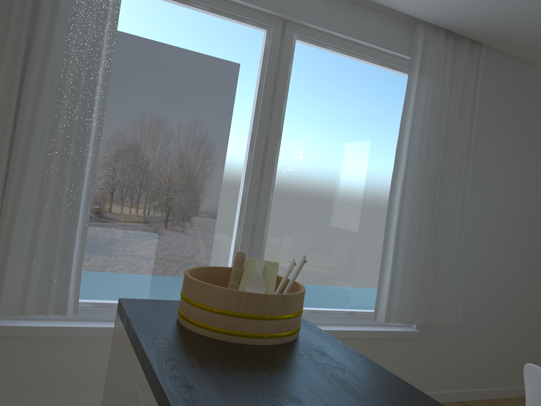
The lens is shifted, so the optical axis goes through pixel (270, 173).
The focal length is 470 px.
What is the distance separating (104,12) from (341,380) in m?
2.10

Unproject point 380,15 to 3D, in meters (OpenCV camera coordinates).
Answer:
(0.75, -1.08, 3.20)

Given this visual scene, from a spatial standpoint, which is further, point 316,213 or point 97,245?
point 316,213

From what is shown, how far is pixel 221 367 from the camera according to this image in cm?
107

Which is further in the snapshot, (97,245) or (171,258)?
(171,258)

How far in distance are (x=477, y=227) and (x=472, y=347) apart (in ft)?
3.07

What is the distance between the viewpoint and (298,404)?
3.07 feet

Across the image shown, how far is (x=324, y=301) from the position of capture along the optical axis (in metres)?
3.17

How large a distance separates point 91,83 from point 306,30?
140 centimetres

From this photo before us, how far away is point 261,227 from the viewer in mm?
2927

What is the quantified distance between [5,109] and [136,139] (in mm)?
660

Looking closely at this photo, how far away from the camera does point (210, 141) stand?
2.81 metres

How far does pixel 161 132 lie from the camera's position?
2.68 meters

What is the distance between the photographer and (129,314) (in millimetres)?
1366

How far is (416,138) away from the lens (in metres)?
3.28

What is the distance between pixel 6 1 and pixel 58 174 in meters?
0.85

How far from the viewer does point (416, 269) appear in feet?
10.7

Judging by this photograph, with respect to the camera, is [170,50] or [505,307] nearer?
[170,50]

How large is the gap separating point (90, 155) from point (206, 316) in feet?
4.68

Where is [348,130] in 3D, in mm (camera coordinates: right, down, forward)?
(541, -298, 3226)

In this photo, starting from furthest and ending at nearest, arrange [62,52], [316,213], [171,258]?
[316,213] → [171,258] → [62,52]

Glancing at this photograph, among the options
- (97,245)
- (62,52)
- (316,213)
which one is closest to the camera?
(62,52)

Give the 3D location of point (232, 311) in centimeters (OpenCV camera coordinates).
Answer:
(-10, 37, 126)
